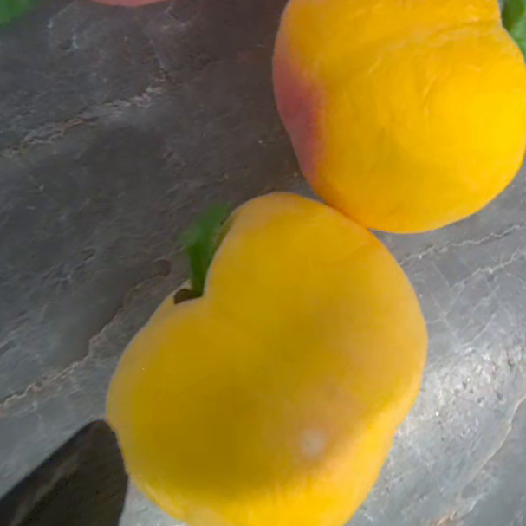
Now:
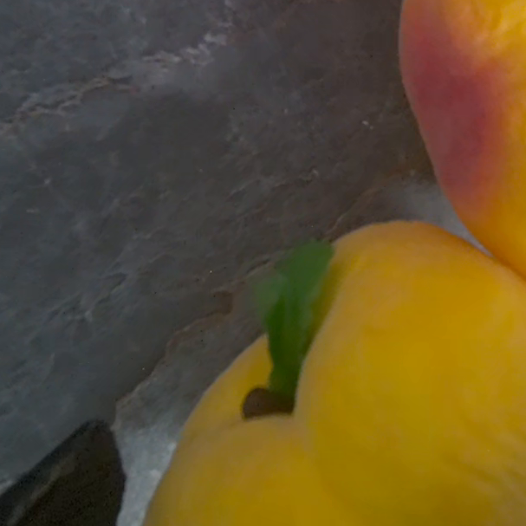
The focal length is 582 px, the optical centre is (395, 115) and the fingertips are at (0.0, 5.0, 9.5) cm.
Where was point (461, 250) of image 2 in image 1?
[309, 202]
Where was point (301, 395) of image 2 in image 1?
[207, 282]
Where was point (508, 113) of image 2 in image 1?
[320, 111]
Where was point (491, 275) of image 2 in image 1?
[324, 209]
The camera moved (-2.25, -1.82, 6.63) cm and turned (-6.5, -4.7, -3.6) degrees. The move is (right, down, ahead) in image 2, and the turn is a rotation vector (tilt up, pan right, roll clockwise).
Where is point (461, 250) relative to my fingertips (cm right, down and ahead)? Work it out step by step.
Same point in image 1: (309, 202)
Lens distortion: small
With the camera's turn undone = (309, 202) rotated by (6.5, 4.7, 3.6) degrees = (355, 131)
Shift in y = 131 - 250 = -119 px
Pixels from centre = 131 - 115 = 16 px
Depth = (focal length * move down - pixels from centre * move ahead) / shift = (582 * (-1.82) - 16 * 6.63) / (-119) = (-1059.24 - 106.08) / (-119) = -1165.32 / (-119) = 9.8 cm
Right of the camera: about 1.1 cm
Down from the camera: about 2.1 cm
From the fingertips = (right, down, depth) - fingertips = (1.1, 2.1, 9.8) - (0.0, 5.0, 9.5) = (1.1, -2.9, 0.3) cm
Between the fingers? no
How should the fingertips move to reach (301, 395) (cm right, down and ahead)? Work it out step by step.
Same point in image 1: (207, 282)
Lens distortion: small
With the camera's turn undone = (207, 282) rotated by (6.5, 4.7, 3.6) degrees = (255, 200)
Shift in y = 200 - 395 = -195 px
Pixels from centre = 200 - 115 = 85 px
Depth = (focal length * move down - pixels from centre * move ahead) / shift = (582 * (-1.82) - 85 * 6.63) / (-195) = (-1059.24 - 563.55) / (-195) = -1622.79 / (-195) = 8.3 cm
Right of the camera: about -1.3 cm
Down from the camera: about 3.7 cm
From the fingertips = (right, down, depth) - fingertips = (-1.3, 3.7, 8.3) - (0.0, 5.0, 9.5) = (-1.3, -1.3, -1.2) cm
Between the fingers? maybe
